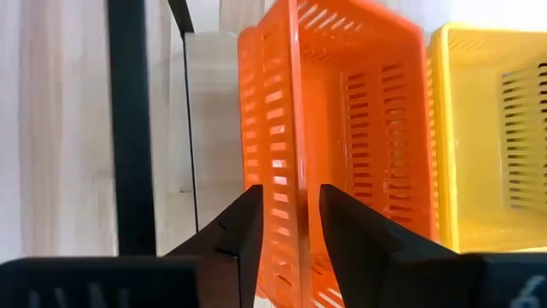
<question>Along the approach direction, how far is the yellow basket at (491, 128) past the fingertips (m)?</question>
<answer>0.149m</answer>
